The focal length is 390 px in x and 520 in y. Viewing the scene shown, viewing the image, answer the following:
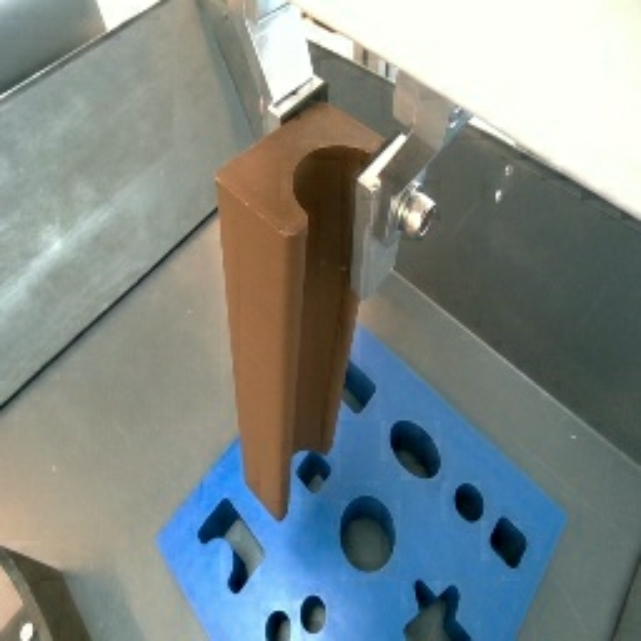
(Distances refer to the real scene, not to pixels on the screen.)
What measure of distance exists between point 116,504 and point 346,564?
23.3 centimetres

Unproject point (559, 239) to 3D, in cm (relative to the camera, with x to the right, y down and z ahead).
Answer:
(21.2, -5.2, 33.3)

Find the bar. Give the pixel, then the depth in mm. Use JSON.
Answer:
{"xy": [276, 326], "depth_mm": 123}

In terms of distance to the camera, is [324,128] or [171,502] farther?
[171,502]

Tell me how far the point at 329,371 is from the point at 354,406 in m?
0.23

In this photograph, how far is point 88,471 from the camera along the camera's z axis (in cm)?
39.4

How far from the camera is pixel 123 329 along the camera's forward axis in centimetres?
47.1

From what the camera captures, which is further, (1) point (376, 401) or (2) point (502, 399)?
(2) point (502, 399)

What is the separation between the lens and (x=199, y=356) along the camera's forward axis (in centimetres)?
44.5

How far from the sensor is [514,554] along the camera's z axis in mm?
306

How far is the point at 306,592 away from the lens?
28.7cm

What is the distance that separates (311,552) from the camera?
299mm

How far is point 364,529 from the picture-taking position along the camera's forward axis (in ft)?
1.14

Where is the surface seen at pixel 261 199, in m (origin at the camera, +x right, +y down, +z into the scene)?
(-0.014, -0.025, 0.109)

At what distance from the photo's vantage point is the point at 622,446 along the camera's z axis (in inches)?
14.21

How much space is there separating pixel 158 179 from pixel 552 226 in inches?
17.80

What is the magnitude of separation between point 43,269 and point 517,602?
520 mm

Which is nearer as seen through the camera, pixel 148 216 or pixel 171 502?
pixel 171 502
